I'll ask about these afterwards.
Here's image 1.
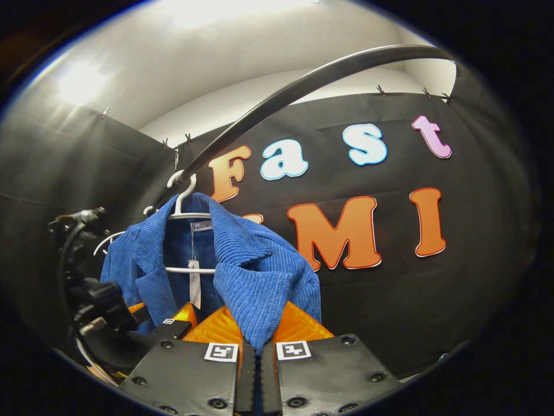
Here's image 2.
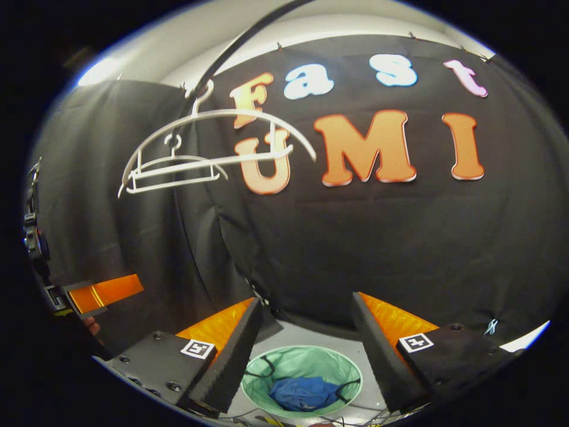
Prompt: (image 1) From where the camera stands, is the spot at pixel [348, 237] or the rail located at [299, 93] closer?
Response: Going with the rail located at [299, 93].

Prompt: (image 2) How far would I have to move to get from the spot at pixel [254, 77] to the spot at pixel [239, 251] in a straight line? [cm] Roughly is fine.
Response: My estimate is 120 cm.

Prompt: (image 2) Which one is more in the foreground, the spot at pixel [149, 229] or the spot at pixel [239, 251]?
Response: The spot at pixel [149, 229], by the look of it.

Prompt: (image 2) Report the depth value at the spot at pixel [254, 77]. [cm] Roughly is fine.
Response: Roughly 81 cm from the viewpoint.

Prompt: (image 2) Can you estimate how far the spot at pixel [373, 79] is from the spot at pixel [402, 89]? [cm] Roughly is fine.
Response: The distance is about 13 cm.

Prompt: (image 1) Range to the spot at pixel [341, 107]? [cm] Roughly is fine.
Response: Somewhere near 89 cm.

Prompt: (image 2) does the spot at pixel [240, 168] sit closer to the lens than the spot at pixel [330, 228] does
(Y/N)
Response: N

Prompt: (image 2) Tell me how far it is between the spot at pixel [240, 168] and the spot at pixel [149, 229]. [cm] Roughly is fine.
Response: Estimated: 66 cm.

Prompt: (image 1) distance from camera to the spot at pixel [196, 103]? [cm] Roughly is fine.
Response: It's 213 cm away.

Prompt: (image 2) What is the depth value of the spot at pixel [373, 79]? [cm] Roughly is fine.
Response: I'd estimate 56 cm.

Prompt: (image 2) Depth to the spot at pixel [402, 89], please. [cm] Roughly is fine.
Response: 51 cm or so.

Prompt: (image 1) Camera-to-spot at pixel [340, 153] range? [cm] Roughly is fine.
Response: Roughly 83 cm from the viewpoint.

